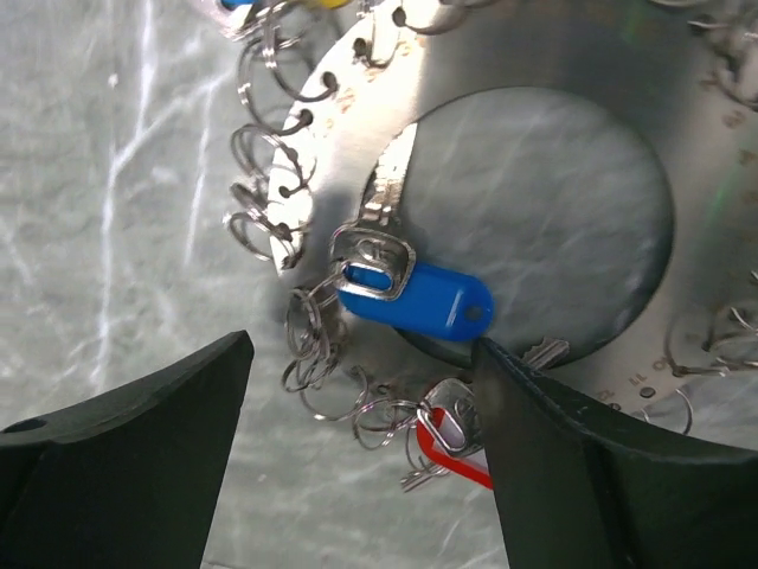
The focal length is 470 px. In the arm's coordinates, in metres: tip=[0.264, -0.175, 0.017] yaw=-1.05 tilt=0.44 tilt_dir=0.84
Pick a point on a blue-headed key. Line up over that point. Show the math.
Blue-headed key: at (391, 289)
Spot straight below the gripper: (363, 328)
Offset right in the picture ≈ 0.009 m
Offset up in the picture ≈ 0.020 m
Picture right, in the arm's axes = (cos(yaw), sin(yaw)) = (cos(-1.05), sin(-1.05)) = (0.498, -0.867)
Picture up, in the arm's axes = (-sin(yaw), cos(yaw)) = (0.867, 0.498)
Move = offset right × picture right + offset up × picture up = 0.009 × (0.498, -0.867) + 0.020 × (0.867, 0.498) = (0.022, 0.002) m
Goal = tip + move = (0.264, -0.175) + (0.022, 0.002) = (0.286, -0.173) m
Distance to move = √(0.022² + 0.002²) = 0.022 m
Already lined up (within 0.02 m)? 0.022 ≥ 0.02, so no
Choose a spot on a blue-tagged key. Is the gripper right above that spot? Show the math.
Blue-tagged key: at (445, 305)
Spot straight below the gripper: (363, 328)
Offset right in the picture ≈ 0.026 m
Offset up in the picture ≈ 0.016 m
Picture right, in the arm's axes = (cos(yaw), sin(yaw)) = (cos(-1.05), sin(-1.05)) = (0.498, -0.867)
Picture up, in the arm's axes = (-sin(yaw), cos(yaw)) = (0.867, 0.498)
Move = offset right × picture right + offset up × picture up = 0.026 × (0.498, -0.867) + 0.016 × (0.867, 0.498) = (0.027, -0.015) m
Goal = tip + move = (0.264, -0.175) + (0.027, -0.015) = (0.291, -0.190) m
Distance to move = √(0.027² + (-0.015)²) = 0.031 m
Lined up (within 0.02 m)? 0.031 ≥ 0.02, so no
